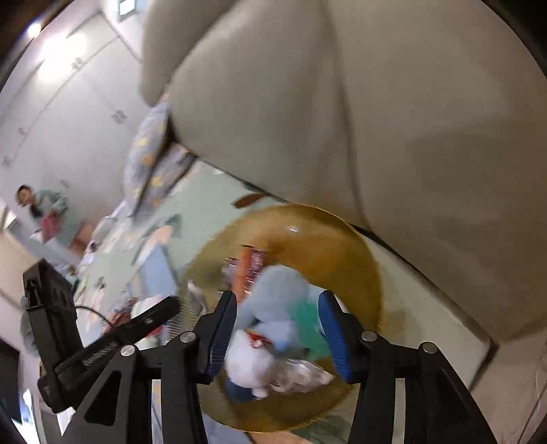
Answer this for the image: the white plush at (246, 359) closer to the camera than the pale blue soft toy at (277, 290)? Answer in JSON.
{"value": true}
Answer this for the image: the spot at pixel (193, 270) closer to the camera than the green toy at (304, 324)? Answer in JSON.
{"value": false}
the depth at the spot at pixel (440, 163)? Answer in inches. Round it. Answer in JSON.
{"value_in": 4}
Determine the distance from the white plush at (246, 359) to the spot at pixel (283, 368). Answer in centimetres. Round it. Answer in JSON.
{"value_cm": 4}
